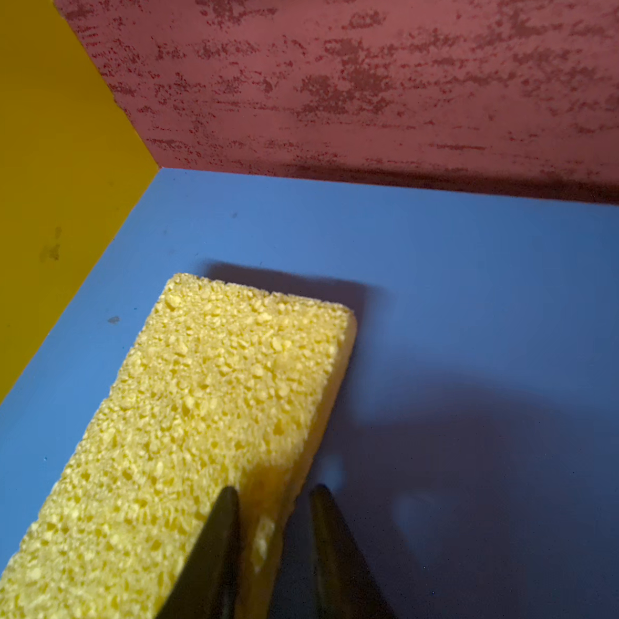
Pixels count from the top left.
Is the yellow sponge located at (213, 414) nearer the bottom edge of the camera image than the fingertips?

no

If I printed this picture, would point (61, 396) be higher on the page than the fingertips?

yes

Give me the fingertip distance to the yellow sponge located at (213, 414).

2.9 cm

